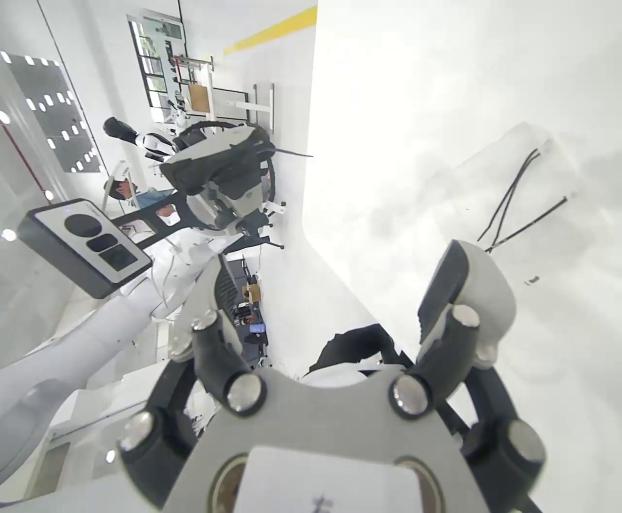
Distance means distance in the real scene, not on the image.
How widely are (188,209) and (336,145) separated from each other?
27.9 cm

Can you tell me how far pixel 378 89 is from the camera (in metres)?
0.300

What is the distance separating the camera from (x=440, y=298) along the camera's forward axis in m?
0.085

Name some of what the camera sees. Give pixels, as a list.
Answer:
- zip tie (292, 152)

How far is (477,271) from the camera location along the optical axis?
3.15 inches

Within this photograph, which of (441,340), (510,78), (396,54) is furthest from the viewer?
(396,54)

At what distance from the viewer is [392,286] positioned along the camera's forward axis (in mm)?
329

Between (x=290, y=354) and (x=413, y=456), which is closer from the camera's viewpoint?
(x=413, y=456)

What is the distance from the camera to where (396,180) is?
0.296 m

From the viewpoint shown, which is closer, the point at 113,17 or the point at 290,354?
the point at 290,354

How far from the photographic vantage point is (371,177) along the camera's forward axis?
33.6cm

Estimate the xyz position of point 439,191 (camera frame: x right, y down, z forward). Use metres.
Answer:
(0.125, -0.055, 0.246)

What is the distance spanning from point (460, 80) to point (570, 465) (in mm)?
360

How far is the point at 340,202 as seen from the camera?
410 millimetres

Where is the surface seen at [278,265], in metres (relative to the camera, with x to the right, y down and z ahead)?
(-0.734, 0.361, 3.117)

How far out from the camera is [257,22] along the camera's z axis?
2.350m

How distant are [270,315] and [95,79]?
20.254 ft

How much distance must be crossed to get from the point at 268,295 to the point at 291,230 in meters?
1.796
